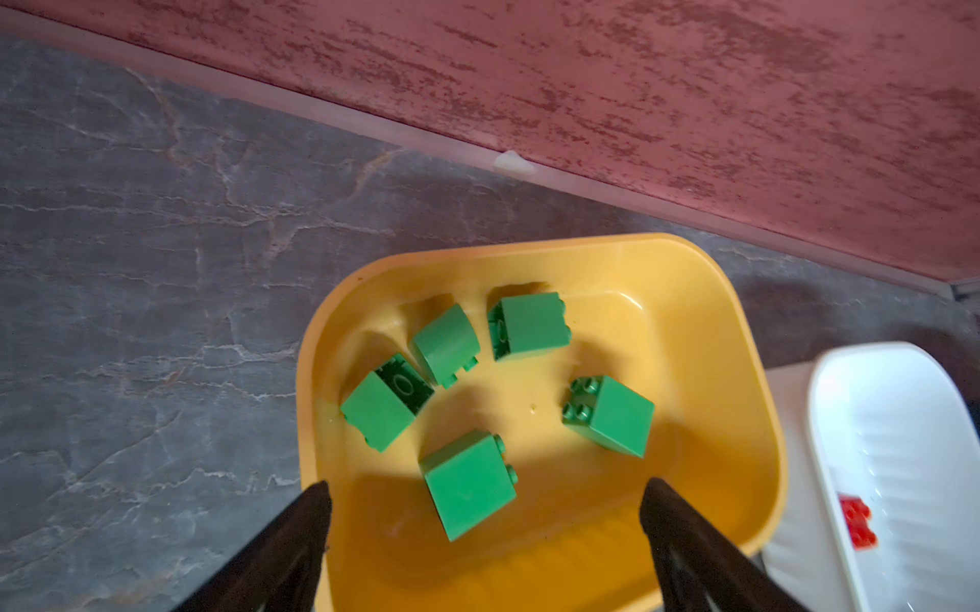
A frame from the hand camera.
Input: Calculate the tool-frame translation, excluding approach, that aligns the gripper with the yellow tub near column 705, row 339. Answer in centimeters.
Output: right 14.7, then down 3.4
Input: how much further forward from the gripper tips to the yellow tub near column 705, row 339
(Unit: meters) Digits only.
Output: 0.130
